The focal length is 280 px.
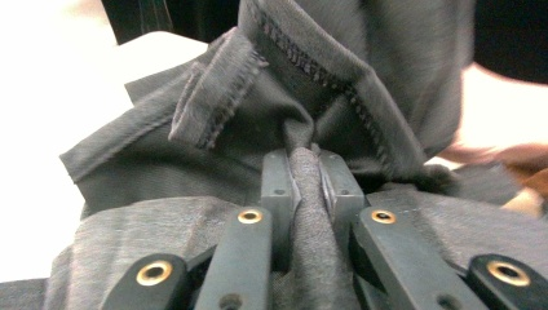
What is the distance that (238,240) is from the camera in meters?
0.065

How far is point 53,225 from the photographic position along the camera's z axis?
0.753 feet

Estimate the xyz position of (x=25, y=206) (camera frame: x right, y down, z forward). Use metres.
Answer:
(-0.215, 0.045, 0.241)

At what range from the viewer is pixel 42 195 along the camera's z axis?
0.817 ft

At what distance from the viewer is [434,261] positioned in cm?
5.7

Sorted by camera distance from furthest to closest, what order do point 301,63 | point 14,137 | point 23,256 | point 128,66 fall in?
point 128,66 → point 14,137 → point 23,256 → point 301,63

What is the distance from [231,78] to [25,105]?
0.384 m

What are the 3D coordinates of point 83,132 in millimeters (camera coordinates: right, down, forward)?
(-214, -25, 314)

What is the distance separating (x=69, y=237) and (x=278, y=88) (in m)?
0.224

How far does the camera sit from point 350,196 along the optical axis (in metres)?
0.082

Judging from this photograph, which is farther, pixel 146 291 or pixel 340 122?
pixel 340 122

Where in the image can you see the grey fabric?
(310, 194)

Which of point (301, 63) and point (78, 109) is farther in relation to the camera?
point (78, 109)

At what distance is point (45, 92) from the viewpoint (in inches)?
14.46

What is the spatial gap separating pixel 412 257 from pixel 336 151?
0.072 metres

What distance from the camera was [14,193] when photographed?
0.249m

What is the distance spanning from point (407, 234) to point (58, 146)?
348 millimetres

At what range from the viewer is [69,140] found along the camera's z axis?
303mm
